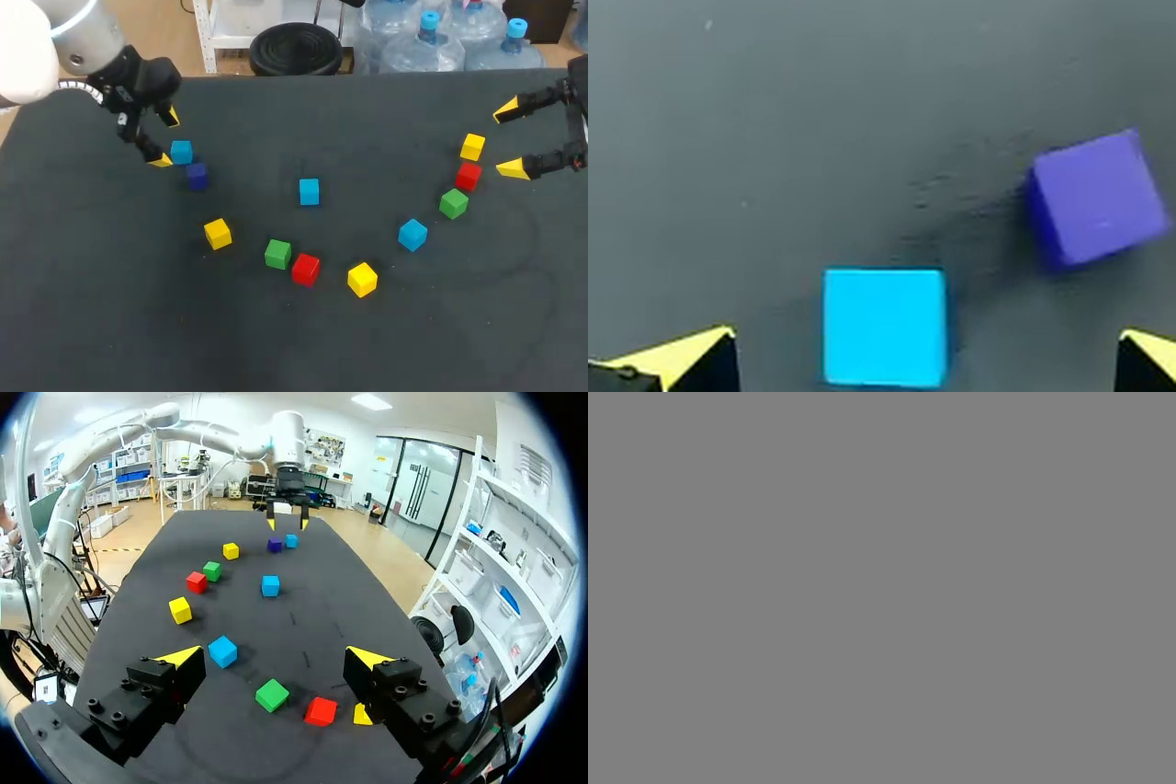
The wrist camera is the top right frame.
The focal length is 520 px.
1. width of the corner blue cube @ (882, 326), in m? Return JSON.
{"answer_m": 0.032}
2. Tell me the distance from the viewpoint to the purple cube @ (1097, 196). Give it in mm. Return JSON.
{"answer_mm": 131}
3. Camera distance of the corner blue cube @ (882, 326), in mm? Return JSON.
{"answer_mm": 126}
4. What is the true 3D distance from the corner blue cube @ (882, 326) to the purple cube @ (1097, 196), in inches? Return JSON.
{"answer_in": 2.5}
